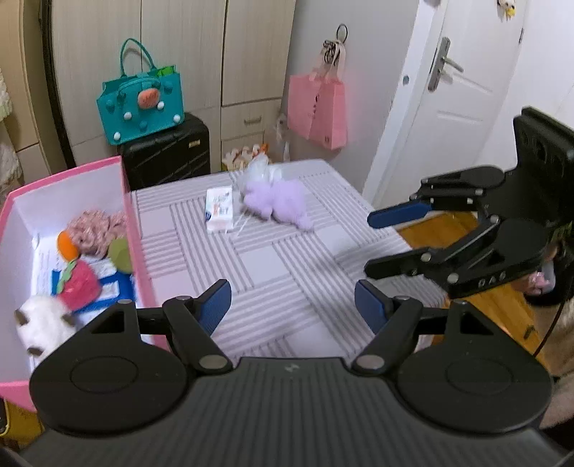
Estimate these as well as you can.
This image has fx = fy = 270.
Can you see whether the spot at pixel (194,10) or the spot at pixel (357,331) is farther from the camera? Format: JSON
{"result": "spot at pixel (194,10)"}
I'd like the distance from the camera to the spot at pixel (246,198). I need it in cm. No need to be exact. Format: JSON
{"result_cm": 40}
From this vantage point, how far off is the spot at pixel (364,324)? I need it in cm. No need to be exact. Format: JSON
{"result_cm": 31}
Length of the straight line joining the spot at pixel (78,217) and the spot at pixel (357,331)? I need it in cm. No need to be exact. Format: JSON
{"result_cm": 43}
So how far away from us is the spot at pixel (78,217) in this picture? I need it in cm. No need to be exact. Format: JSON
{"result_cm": 31}
